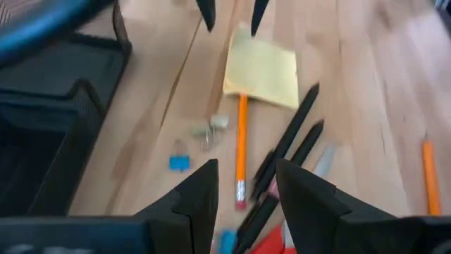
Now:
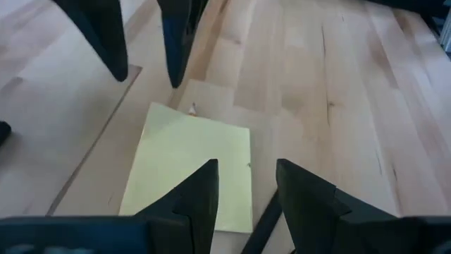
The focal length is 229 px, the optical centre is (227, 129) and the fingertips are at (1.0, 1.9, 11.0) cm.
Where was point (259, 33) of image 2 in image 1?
out of view
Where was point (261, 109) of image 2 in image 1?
[291, 41]
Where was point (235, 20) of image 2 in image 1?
out of view
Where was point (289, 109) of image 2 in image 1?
[311, 43]
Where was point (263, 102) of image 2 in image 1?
[292, 37]
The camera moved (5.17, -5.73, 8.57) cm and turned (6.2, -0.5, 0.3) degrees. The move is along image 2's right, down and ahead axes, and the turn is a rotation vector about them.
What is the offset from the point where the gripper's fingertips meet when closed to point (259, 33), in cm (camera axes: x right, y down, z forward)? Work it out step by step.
Match in image 1: out of view, so can't triangulate
Depth by eye ≈ 27.2 cm
Right of the camera = (x - centre x) · depth / focal length = (259 - 227) · 27.2 / 229 = 3.8 cm
Down from the camera = (y - centre y) · depth / focal length = (33 - 129) · 27.2 / 229 = -11.4 cm
Offset = (right, down, depth) - fingertips = (3.8, -11.4, 27.2) - (1.0, 1.9, 11.0) = (2.8, -13.3, 16.2) cm
Is that point where the fingertips would close? no
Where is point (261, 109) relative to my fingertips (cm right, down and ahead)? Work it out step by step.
Match in image 1: (291, 41)
Lens distortion: small
Corrected for the turn = (291, 41) rotated by (-6.2, 0.5, -0.3) degrees = (291, 68)
Shift in y = 68 - 109 = -41 px
Pixels from centre = 68 - 129 = -61 px
Depth = (focal length · move down - pixels from centre · move ahead) / shift = (229 · (-5.73) - (-61) · 8.57) / (-41) = (-1312.17 - (-522.77)) / (-41) = -789.4 / (-41) = 19.3 cm
Right of the camera = (x - centre x) · depth / focal length = (261 - 227) · 19.3 / 229 = 2.9 cm
Down from the camera = (y - centre y) · depth / focal length = (109 - 129) · 19.3 / 229 = -1.7 cm
Offset = (right, down, depth) - fingertips = (2.9, -1.7, 19.3) - (1.0, 1.9, 11.0) = (1.9, -3.6, 8.3) cm
Is that point where the fingertips would close? no
